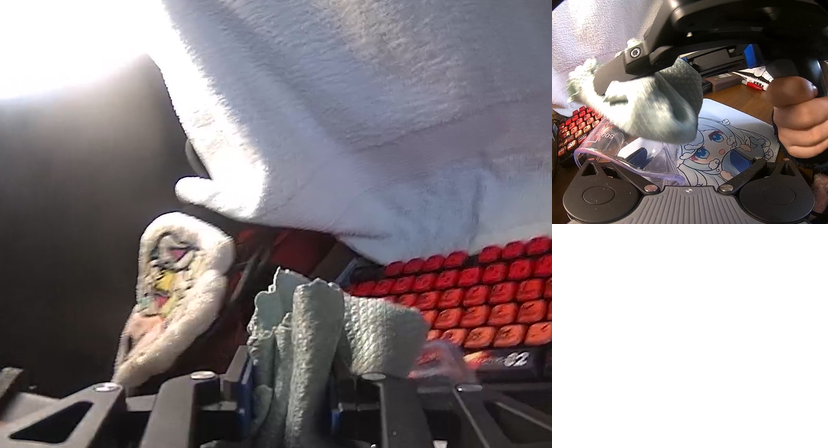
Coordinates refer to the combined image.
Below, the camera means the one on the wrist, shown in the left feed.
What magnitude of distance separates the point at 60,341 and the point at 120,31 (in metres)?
0.341

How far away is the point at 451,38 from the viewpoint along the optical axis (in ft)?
0.810

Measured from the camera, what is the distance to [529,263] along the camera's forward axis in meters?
0.241

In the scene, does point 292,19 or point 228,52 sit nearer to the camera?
point 292,19

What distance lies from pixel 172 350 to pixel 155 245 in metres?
0.124

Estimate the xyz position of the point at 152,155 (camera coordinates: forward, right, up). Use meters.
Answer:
(0.468, -0.134, 0.076)

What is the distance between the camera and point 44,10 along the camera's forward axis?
39.7 cm

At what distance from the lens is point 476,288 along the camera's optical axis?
25.6 centimetres

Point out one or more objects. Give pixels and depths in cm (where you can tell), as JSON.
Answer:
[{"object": "white fluffy towel", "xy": [411, 19], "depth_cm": 25.0}, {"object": "bunched grey-green waffle-weave cloth", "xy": [310, 346]}]

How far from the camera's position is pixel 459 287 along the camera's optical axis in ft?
0.889

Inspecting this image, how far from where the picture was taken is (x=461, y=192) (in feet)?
1.067

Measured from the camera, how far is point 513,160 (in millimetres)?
286

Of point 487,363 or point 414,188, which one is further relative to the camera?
point 414,188

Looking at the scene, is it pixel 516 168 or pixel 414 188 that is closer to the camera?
pixel 516 168

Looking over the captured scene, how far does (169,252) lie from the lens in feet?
1.191

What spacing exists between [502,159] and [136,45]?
0.402m

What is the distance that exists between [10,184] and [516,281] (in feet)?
1.391

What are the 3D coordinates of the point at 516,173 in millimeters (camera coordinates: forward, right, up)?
(289, 175, 40)
